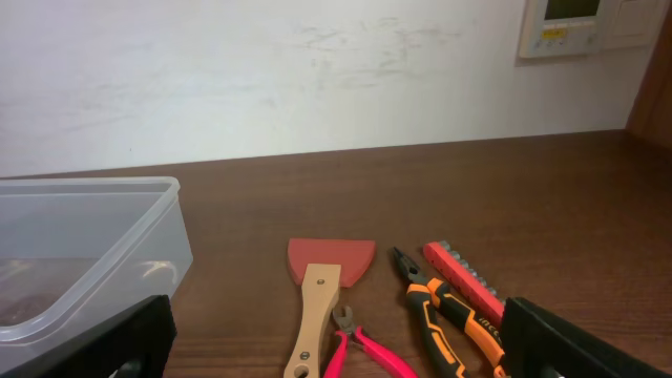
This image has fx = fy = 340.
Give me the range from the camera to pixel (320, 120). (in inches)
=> roughly 23.9 inches
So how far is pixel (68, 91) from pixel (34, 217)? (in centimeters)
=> roughly 28.5 centimeters
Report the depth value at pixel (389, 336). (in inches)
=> roughly 11.1 inches
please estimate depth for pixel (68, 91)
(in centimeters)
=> roughly 56.9 centimeters
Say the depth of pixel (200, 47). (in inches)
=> roughly 21.4 inches
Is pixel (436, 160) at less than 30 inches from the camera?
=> yes
